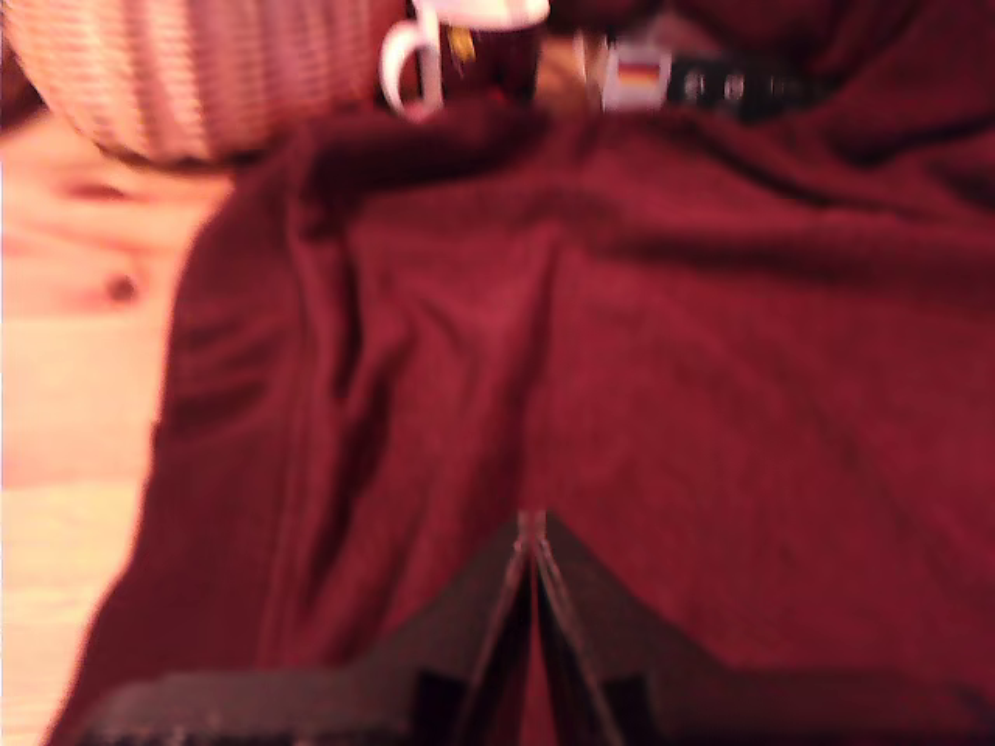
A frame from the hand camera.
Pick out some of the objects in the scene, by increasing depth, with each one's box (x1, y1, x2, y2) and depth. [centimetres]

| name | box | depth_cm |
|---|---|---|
| dark red cloth | [50, 0, 995, 744] | 32.2 |
| wicker basket | [5, 0, 404, 162] | 35.8 |
| brown and white mug | [379, 0, 550, 118] | 40.0 |

